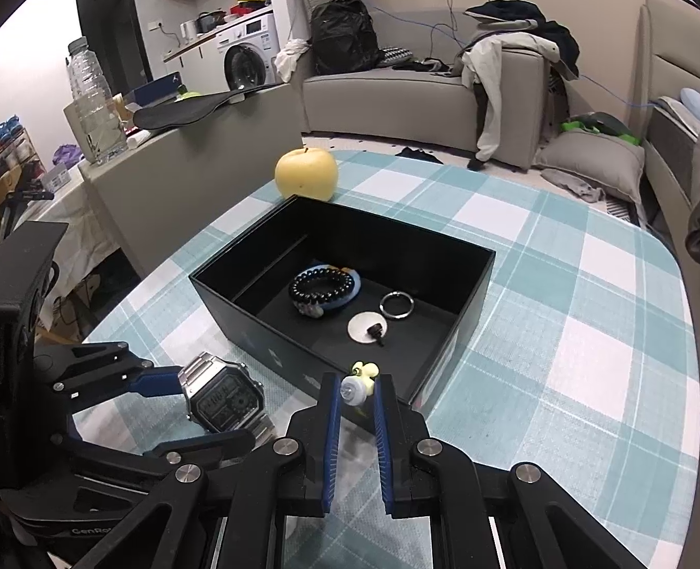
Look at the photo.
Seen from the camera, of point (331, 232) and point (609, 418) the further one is point (331, 232).
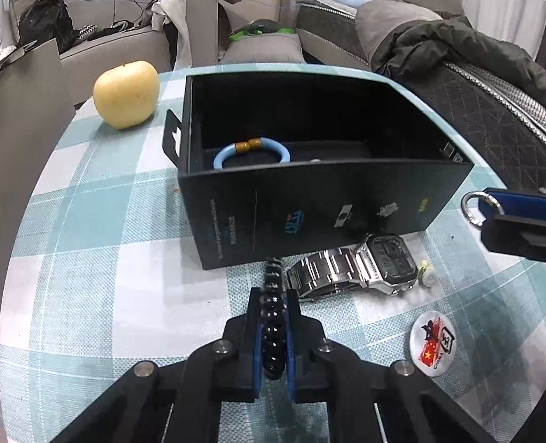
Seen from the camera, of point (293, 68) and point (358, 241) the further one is point (293, 68).
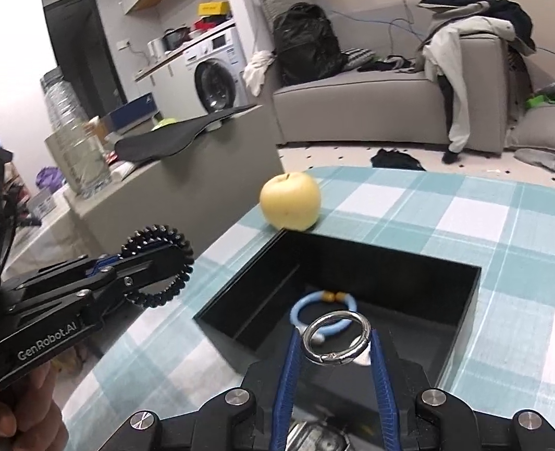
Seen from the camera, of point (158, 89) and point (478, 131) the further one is point (158, 89).
